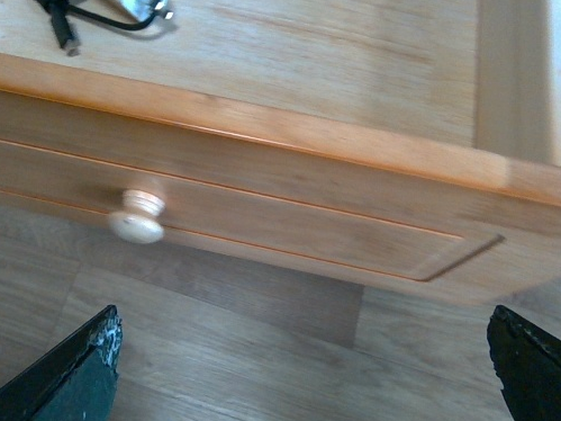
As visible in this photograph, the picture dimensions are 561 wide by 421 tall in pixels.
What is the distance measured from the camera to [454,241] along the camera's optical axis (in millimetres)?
181

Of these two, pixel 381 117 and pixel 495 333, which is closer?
pixel 495 333

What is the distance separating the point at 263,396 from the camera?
19.00 inches

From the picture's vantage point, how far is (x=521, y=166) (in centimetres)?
14.2

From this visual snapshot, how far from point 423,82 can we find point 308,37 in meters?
0.08

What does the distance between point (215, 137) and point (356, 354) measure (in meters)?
0.42

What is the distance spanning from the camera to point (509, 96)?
0.770 ft

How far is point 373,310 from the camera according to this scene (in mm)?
526

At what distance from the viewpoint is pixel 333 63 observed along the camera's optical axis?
0.28 metres

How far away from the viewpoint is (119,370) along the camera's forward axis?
48.1 centimetres

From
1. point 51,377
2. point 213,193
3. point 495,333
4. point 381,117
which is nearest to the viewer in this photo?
point 51,377

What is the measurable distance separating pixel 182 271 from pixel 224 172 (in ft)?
1.26

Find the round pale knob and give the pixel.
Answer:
[139,216]

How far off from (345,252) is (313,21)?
162 mm

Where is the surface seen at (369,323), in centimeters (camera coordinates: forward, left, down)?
(52.0, -10.2, 13.1)

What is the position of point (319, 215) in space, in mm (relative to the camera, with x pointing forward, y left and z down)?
(183, -16, 2)

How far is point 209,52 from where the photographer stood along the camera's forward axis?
0.28 meters

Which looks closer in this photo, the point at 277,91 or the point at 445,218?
the point at 445,218
